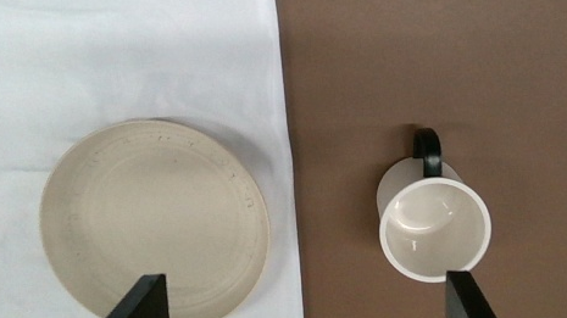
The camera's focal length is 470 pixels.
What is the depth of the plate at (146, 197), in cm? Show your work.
True span: about 22.6 cm
Edges: (41, 200), (267, 245)
Span in pixels = sqrt((267 - 41)^2 + (245 - 200)^2) = 230 px
Depth = focal length * true span / span in pixels = 470 * 22.6 / 230 = 46.2 cm
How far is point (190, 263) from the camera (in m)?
0.482
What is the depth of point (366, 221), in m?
0.490
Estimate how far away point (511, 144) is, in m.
0.474
